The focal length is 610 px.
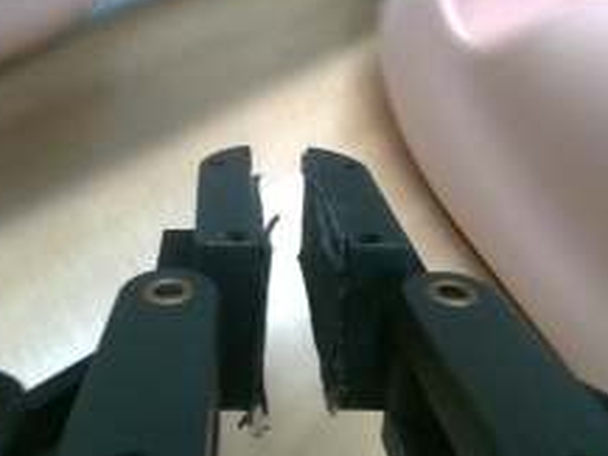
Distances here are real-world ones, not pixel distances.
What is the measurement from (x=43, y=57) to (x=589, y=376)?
15.3 cm

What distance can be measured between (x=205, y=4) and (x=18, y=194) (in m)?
0.081

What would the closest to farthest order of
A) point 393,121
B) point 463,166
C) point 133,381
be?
point 133,381 → point 463,166 → point 393,121

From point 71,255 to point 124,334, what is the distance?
75 millimetres

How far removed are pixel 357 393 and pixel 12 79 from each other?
12.1cm

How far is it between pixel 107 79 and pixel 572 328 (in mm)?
127

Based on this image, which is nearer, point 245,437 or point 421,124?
point 245,437

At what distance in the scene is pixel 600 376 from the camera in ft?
0.440

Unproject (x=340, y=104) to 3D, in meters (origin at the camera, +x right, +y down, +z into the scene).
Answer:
(0.010, -0.034, 0.171)

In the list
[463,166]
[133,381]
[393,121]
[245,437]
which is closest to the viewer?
[133,381]

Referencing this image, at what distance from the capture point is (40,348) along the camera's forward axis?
0.123 metres

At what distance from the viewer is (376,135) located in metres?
0.169

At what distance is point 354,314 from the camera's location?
0.087 metres

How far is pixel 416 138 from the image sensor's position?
0.155 meters

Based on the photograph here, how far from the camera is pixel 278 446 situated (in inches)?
4.92

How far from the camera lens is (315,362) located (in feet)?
0.443

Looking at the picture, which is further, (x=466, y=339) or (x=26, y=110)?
(x=26, y=110)

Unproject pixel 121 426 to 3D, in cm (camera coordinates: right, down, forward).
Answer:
(-1.6, 1.8, 5.4)

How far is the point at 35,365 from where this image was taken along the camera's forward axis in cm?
12.1

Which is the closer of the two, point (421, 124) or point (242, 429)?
point (242, 429)

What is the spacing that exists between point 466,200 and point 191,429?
107 millimetres

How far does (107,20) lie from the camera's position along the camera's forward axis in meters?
0.166

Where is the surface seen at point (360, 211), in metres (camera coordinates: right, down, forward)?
(0.008, -0.003, 0.094)
